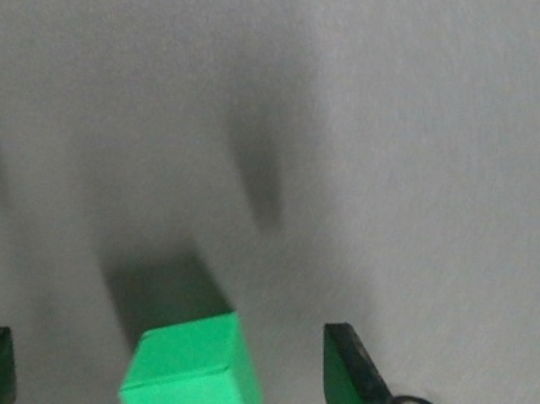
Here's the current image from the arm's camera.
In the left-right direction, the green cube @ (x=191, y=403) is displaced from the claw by 0.6 centimeters to the right.
